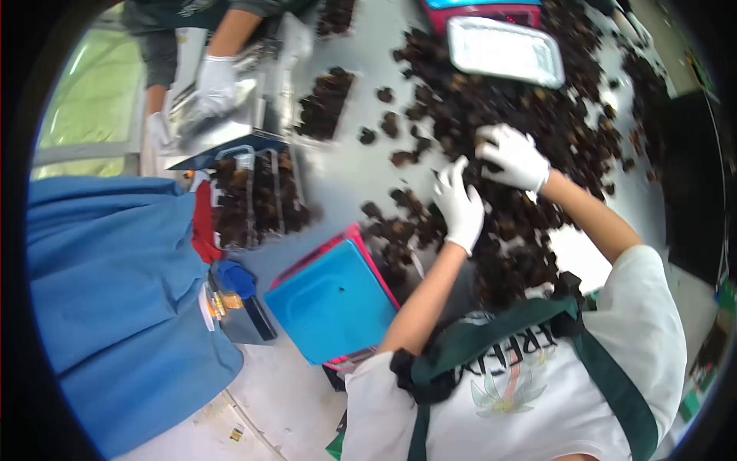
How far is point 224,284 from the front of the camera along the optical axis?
2.258 feet

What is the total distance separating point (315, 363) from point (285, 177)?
477 mm

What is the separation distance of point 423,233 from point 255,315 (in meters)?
0.610

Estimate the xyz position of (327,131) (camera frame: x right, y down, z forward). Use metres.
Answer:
(-0.137, -0.240, 0.503)

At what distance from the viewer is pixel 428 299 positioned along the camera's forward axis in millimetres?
358

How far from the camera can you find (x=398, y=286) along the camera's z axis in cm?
53.2

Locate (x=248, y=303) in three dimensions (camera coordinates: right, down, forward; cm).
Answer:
(-45.7, 23.0, 67.0)

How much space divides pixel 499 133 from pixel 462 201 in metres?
0.133

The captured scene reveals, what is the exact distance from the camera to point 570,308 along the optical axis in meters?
0.196

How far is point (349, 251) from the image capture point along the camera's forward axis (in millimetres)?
444

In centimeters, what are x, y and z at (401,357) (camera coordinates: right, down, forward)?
(2.1, 16.0, 27.6)

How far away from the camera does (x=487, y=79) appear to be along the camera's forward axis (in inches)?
14.35

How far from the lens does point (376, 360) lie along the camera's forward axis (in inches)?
12.20

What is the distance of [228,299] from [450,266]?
75.0 centimetres

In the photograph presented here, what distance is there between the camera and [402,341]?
13.56 inches

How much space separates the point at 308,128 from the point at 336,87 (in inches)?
4.83

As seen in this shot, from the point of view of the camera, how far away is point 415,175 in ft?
1.640
